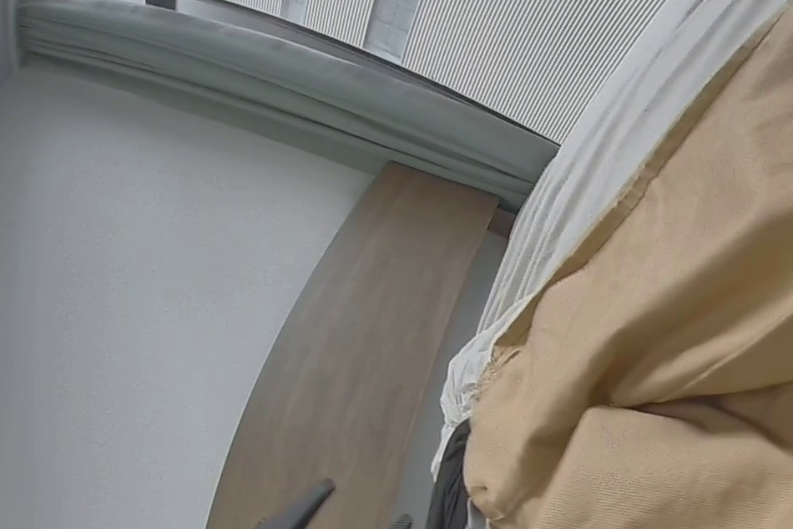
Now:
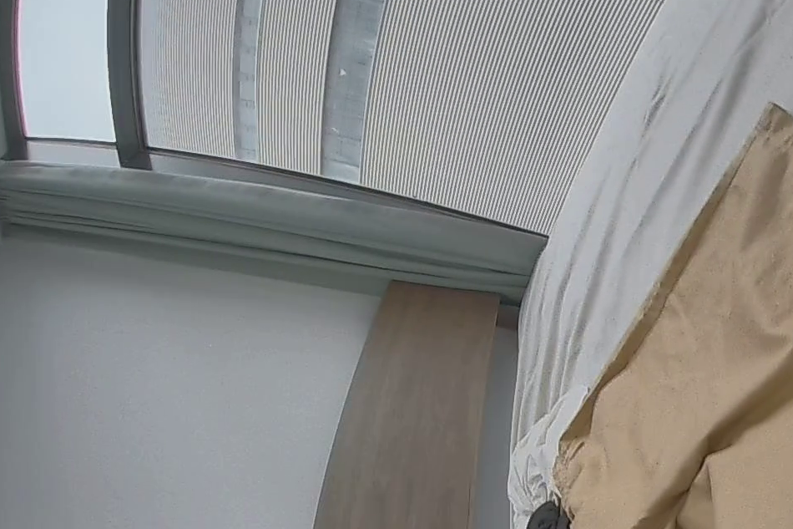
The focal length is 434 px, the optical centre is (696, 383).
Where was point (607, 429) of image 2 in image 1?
[542, 335]
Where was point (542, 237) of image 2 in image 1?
[556, 145]
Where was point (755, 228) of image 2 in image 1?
[775, 78]
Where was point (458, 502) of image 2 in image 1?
[403, 404]
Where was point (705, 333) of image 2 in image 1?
[681, 219]
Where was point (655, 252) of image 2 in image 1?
[653, 138]
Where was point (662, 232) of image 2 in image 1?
[666, 115]
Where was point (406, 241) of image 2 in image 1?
[412, 121]
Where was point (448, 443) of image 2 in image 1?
[407, 339]
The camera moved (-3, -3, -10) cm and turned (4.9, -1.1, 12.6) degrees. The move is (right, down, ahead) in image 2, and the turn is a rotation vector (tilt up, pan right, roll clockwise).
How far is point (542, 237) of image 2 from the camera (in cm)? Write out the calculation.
Match in image 1: (556, 145)
Lens distortion: too large to triangulate
Estimated depth ≈ 131.1 cm
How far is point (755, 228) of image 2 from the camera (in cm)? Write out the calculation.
Match in image 1: (775, 78)
Lens distortion: too large to triangulate
Estimated depth ≈ 29.8 cm
